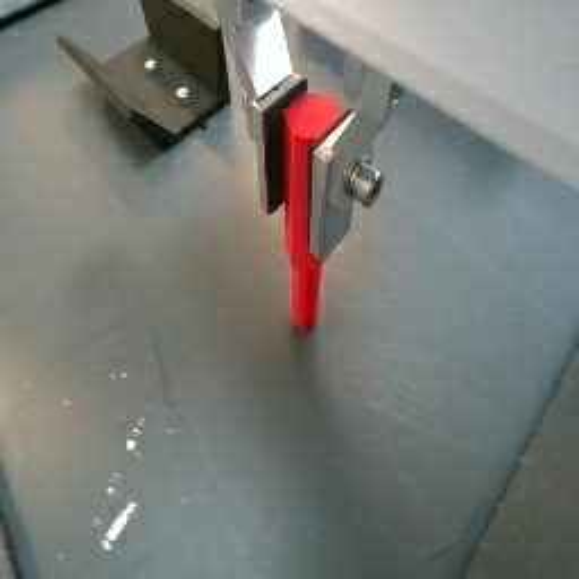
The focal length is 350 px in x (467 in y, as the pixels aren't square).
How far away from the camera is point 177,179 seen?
0.261 m

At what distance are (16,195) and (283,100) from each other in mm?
239

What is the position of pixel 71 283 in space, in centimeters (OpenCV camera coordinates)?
(-13.5, -0.3, 22.3)

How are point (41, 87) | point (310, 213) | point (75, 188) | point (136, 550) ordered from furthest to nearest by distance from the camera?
point (41, 87) → point (75, 188) → point (136, 550) → point (310, 213)

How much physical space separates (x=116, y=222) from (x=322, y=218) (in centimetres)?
17.6

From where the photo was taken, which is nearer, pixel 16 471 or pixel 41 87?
pixel 16 471

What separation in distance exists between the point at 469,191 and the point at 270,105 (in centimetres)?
17.7

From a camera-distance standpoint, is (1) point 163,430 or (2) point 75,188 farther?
(2) point 75,188

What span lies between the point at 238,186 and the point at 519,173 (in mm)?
200

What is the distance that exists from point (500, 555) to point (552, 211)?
6.96 inches

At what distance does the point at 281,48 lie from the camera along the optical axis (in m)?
0.129

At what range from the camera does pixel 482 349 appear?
0.627 feet

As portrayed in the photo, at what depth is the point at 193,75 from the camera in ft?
1.017

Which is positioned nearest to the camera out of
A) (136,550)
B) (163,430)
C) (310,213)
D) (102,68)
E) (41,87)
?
(310,213)

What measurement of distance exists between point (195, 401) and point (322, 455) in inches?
2.70

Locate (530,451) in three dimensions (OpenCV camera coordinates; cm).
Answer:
(11.2, 5.5, 15.8)

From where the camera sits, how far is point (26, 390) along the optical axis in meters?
0.192

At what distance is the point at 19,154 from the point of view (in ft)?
0.928

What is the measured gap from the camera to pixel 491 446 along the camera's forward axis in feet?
0.554

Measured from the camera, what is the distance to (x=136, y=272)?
225 millimetres

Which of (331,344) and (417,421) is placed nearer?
(417,421)

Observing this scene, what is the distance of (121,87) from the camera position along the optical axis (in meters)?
0.282

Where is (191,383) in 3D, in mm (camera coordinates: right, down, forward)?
(-50, 38, 190)
